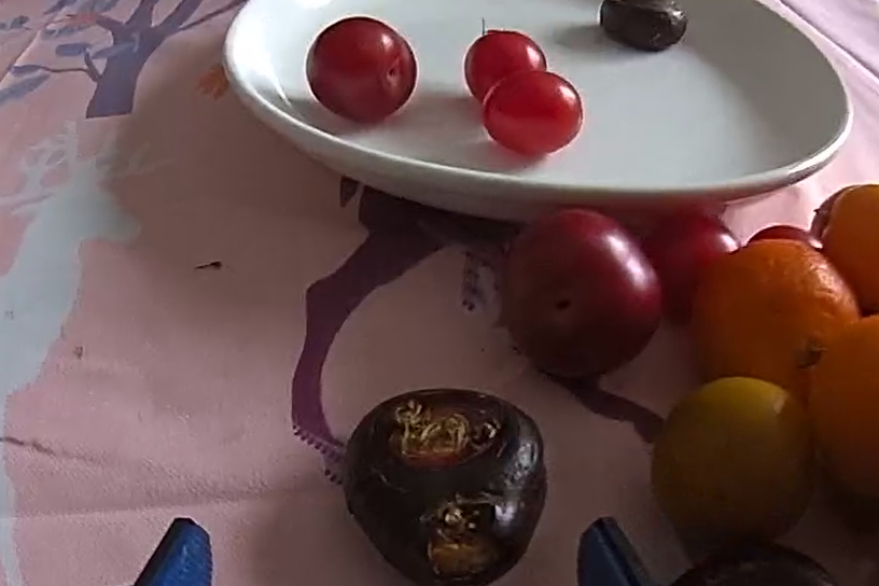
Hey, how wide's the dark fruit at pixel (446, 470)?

4.1 centimetres

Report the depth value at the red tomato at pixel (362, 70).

21.2 centimetres

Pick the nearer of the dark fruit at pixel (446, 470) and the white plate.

the dark fruit

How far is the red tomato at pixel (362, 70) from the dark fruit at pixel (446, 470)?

14.9 centimetres

